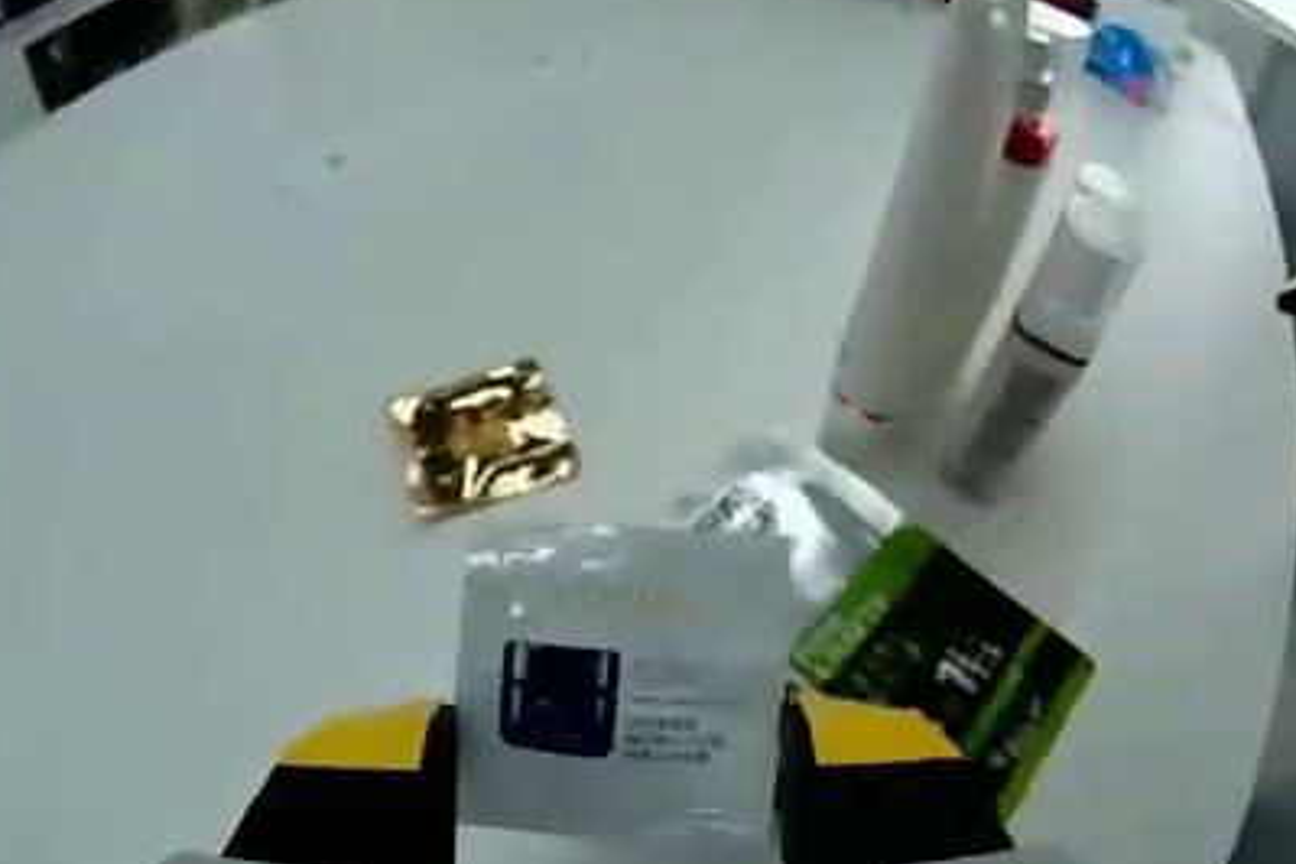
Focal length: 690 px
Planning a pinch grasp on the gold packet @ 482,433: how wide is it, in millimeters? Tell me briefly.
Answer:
To fit around the gold packet @ 482,433, the fingers should spread 62 millimeters.
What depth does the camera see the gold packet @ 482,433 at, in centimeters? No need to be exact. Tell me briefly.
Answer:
In camera coordinates, the gold packet @ 482,433 has a depth of 26 centimeters.
